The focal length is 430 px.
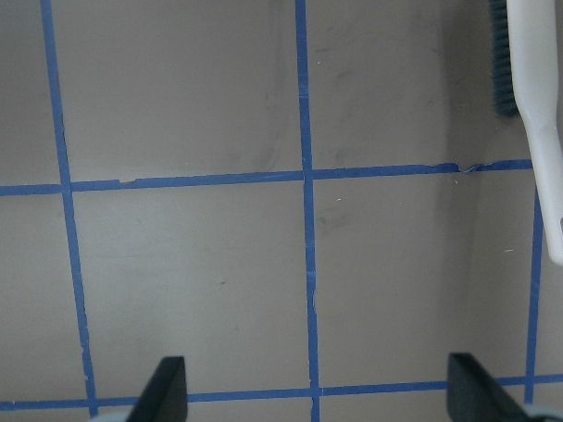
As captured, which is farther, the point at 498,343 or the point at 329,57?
the point at 498,343

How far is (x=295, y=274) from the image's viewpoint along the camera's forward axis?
45.2cm

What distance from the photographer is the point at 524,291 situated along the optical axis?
1.494 feet

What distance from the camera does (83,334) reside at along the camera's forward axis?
1.523 ft

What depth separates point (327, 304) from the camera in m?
0.458

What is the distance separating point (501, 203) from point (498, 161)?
4.3 centimetres

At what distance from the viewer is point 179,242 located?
1.466ft

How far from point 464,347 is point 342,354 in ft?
0.439

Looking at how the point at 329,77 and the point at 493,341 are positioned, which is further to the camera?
the point at 493,341

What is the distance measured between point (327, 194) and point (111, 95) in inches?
9.28

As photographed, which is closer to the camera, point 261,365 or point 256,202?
point 256,202

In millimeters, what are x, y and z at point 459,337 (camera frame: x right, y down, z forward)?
(194, 137, 464)

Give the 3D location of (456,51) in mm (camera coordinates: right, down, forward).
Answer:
(171, -156, 414)

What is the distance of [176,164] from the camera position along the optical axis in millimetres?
433

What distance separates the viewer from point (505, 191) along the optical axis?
437 mm

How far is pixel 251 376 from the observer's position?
0.472 m

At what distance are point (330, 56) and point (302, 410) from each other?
37.9 cm

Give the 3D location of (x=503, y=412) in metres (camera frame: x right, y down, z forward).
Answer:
(0.057, 0.052, 0.110)

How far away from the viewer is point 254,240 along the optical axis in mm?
446

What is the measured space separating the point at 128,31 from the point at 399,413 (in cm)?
49.3

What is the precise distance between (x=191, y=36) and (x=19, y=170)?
0.722 feet
